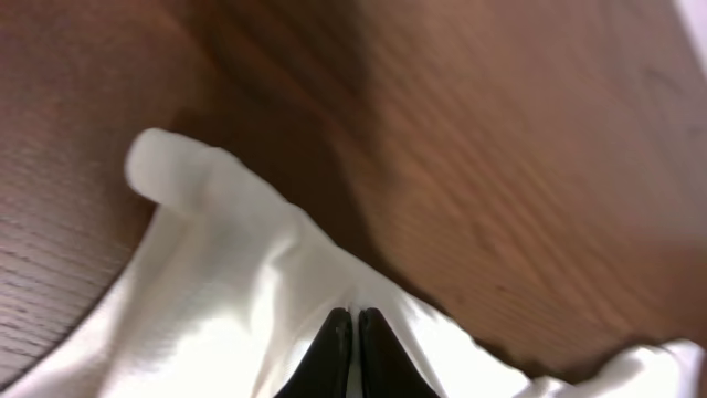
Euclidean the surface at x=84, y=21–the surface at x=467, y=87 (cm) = 19
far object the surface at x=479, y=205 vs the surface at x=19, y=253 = surface at x=479, y=205
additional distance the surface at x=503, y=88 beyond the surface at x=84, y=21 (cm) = 12
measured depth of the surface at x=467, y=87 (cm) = 22
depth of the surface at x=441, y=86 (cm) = 21
